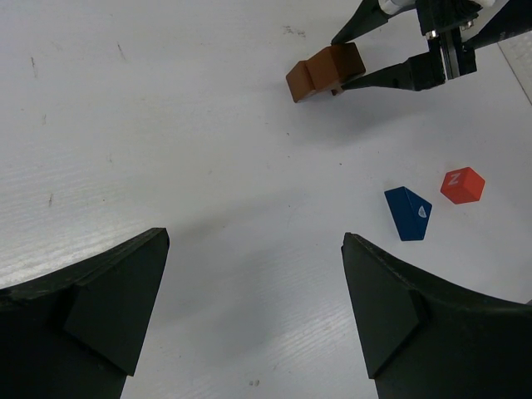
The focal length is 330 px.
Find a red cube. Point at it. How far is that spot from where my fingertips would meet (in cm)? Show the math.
Where the fingertips would meet: at (252, 239), depth ≈ 14.9 cm
Red cube: at (462, 184), depth ≈ 35.9 cm
Forward = object depth − fingertip depth = 35.9 − 14.9 = 21.0 cm
Right of the fingertips ≈ 22.4 cm
Down from the fingertips ≈ -3.6 cm
Total distance = √(forward² + right² + down²) = √(21.0² + 22.4² + (-3.6)²) = 30.9 cm
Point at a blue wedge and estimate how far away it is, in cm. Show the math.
Position in the image: (406, 212)
Edge pixels: (403, 186), (421, 239)
Apparent size = √((421 − 403)² + (239 − 186)²) = 56 px
Real size ≈ 5.6 cm
Depth = focal length × real size / apparent size = 330 × 5.6 / 56 = 33.0 cm
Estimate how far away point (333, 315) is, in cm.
30.4
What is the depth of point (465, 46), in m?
0.202
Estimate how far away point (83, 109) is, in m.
0.251
